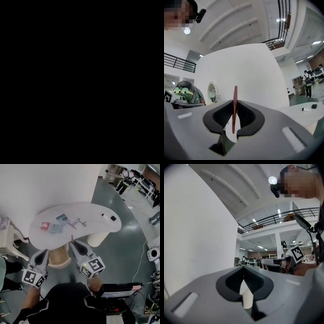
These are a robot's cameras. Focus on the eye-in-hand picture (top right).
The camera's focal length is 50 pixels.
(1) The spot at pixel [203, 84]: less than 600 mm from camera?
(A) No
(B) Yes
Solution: A
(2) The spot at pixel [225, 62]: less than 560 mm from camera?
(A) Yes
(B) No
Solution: B
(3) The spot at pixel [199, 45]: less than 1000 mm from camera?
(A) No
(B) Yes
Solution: A
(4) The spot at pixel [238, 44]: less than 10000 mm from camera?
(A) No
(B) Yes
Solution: B
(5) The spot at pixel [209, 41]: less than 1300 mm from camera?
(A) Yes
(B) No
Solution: B
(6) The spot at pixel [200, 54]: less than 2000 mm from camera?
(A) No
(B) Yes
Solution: A
